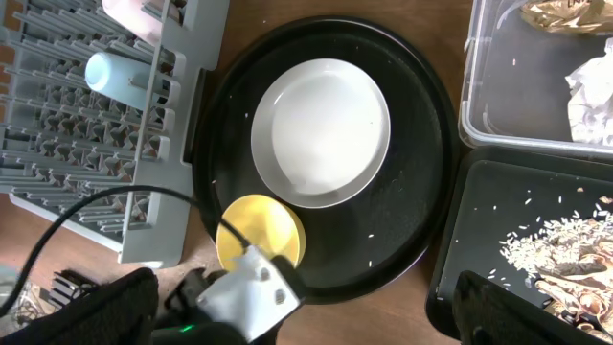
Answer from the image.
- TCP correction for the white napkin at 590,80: 24.5 cm right, then 3.3 cm up
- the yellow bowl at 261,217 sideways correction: 5.9 cm left
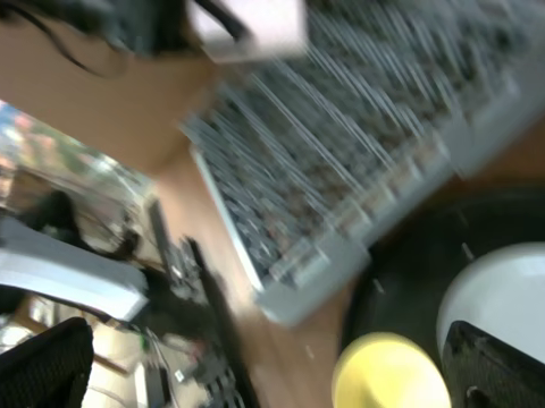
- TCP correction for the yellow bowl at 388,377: 13.8 cm right, then 28.3 cm down
